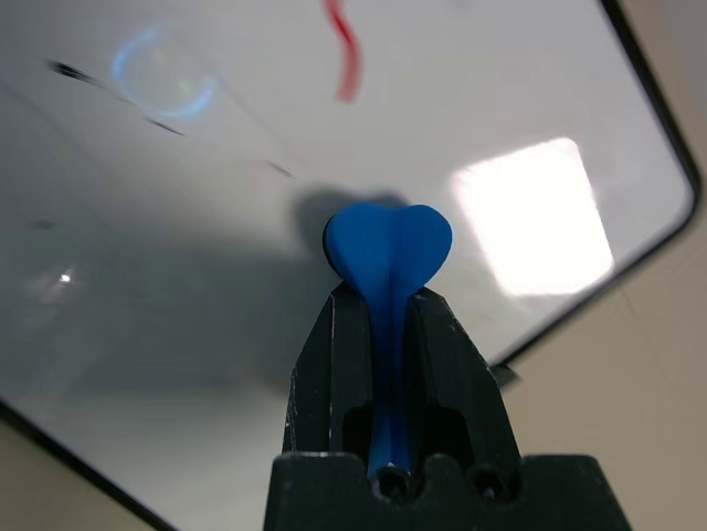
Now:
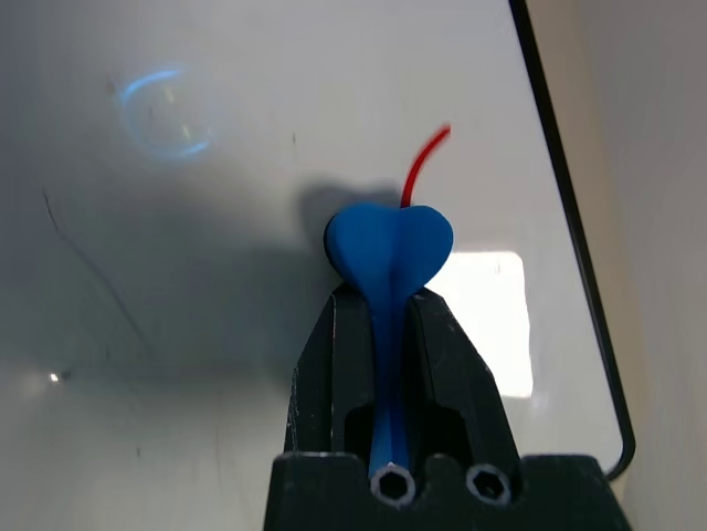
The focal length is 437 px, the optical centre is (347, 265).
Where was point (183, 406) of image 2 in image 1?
[164, 257]
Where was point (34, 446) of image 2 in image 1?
[34, 324]
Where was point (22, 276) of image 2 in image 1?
out of view
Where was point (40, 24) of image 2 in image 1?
out of view
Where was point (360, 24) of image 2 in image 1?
out of view
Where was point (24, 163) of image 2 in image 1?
out of view
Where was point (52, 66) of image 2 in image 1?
out of view
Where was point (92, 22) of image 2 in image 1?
out of view
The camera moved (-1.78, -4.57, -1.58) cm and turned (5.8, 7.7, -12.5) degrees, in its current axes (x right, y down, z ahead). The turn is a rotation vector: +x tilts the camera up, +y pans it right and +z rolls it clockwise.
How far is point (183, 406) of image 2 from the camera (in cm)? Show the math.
In image 1: (164, 257)
Lens distortion: small
Without the rotation = (164, 257) rotated by (-5.8, -7.7, 12.5) degrees = (93, 253)
Disparity in y = 253 - 406 = -153 px
Pixels from centre = 253 - 265 = -12 px
Depth = (focal length * move down - pixels from centre * move ahead) / disparity = (437 * (-4.57) - (-12) * (-1.58)) / (-153) = (-1997.09 - 18.96) / (-153) = -2016.05 / (-153) = 13.2 cm
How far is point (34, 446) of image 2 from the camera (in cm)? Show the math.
In image 1: (34, 324)
Lens distortion: small
Without the rotation = (34, 324) rotated by (-5.8, -7.7, 12.5) degrees = (-81, 293)
Disparity in y = 293 - 446 = -153 px
Pixels from centre = 293 - 265 = 28 px
Depth = (focal length * move down - pixels from centre * move ahead) / disparity = (437 * (-4.57) - 28 * (-1.58)) / (-153) = (-1997.09 - (-44.24)) / (-153) = -1952.85 / (-153) = 12.8 cm
